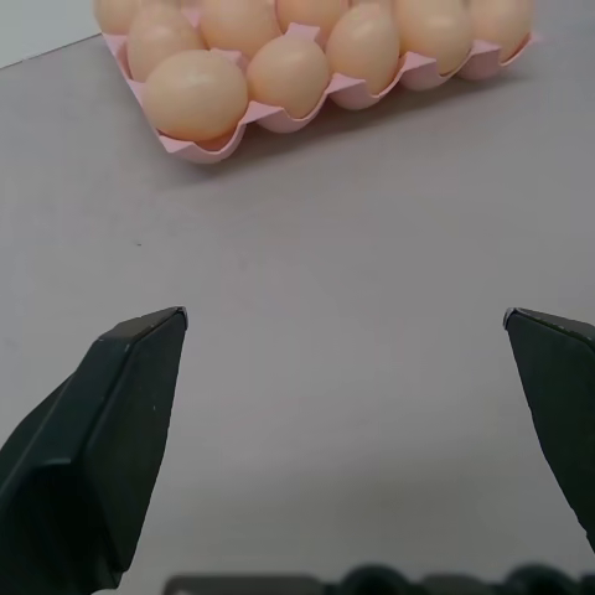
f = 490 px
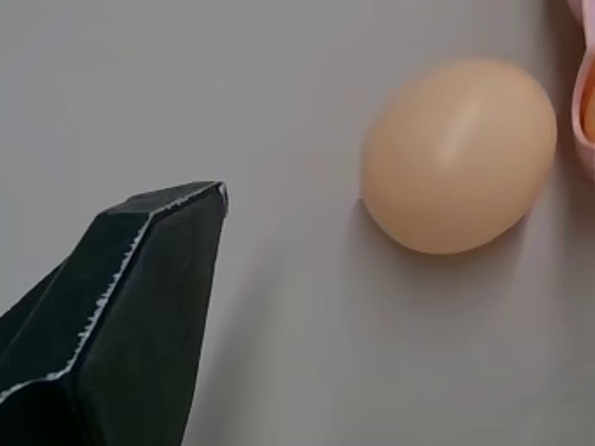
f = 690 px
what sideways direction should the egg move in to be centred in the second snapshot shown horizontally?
left
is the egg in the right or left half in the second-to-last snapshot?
left
